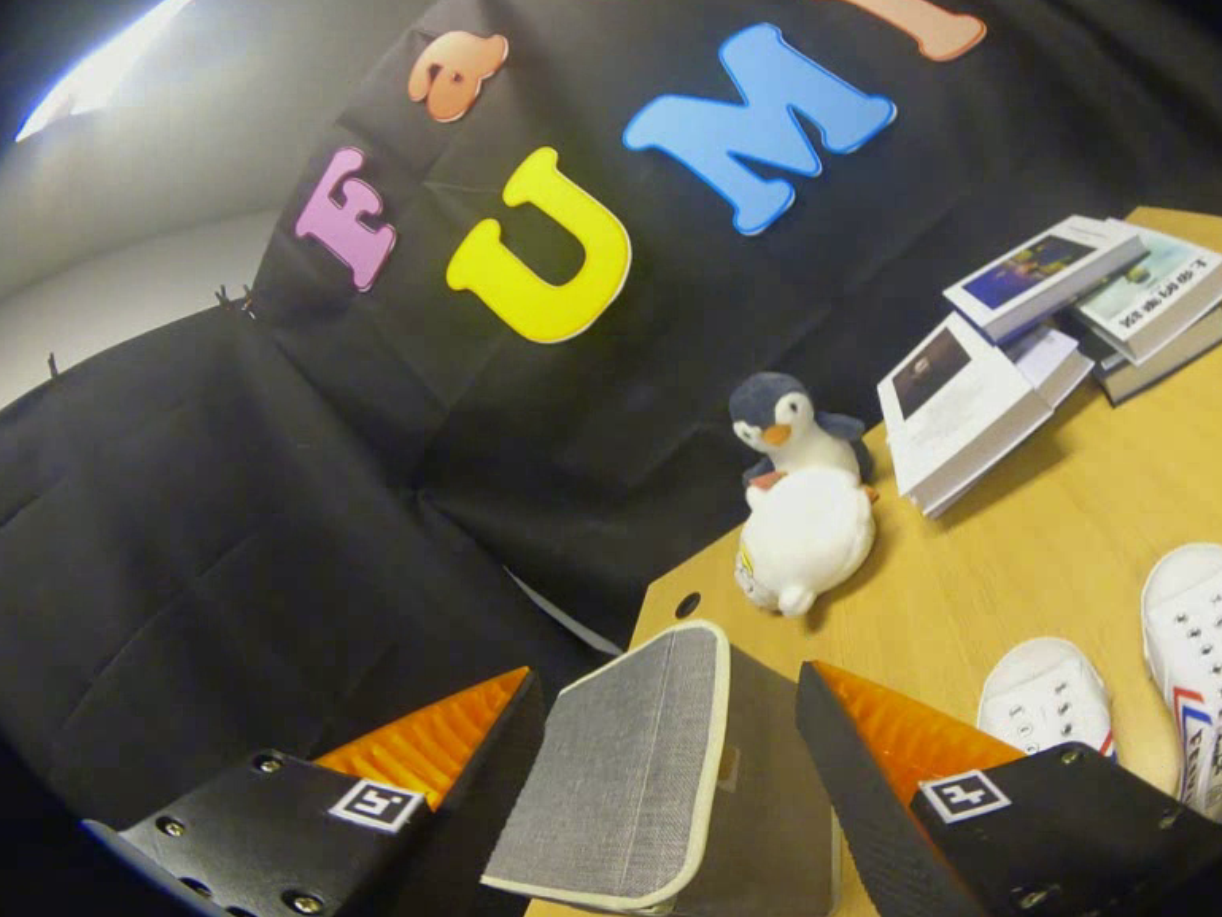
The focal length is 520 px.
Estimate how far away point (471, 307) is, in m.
0.862
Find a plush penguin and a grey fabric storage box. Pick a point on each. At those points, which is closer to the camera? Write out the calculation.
Plush penguin: pixel (804, 439), depth ≈ 61.2 cm
Grey fabric storage box: pixel (712, 844), depth ≈ 20.7 cm
Compare the depths: 20.7 < 61.2
Answer: grey fabric storage box
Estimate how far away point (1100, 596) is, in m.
0.274
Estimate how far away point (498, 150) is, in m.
0.688
